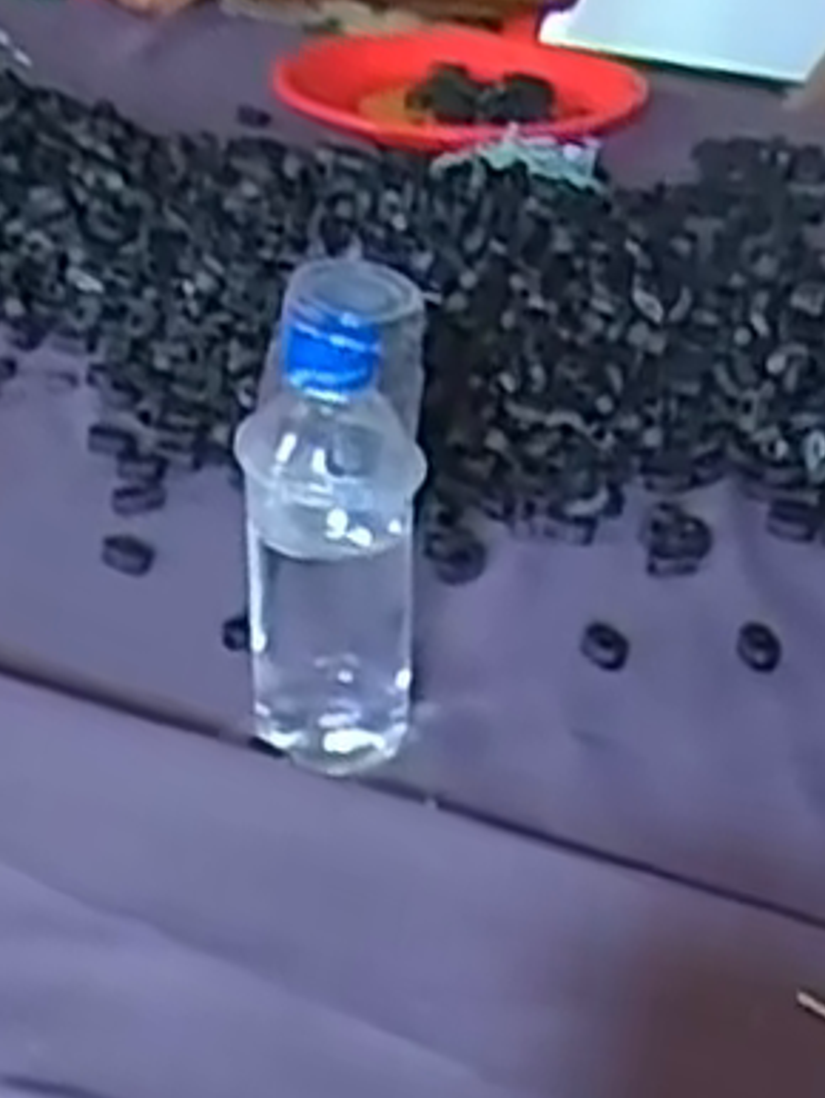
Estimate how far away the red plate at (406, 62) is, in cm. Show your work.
Edges: (284, 103), (638, 71)
Actual span ≈ 25.8 cm
Apparent span = sqrt((638 - 284)^2 + (103 - 71)^2) = 355 px
Focal length ≈ 1860 px
Depth = focal length * actual span / apparent span = 1860 * 25.8 / 355 = 135.2 cm
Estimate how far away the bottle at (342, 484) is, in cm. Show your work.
Edges: (333, 257), (333, 775)
Actual span ≈ 18.6 cm
Apparent span = 775 - 257 = 518 px
Depth = focal length * actual span / apparent span = 1860 * 18.6 / 518 = 66.8 cm
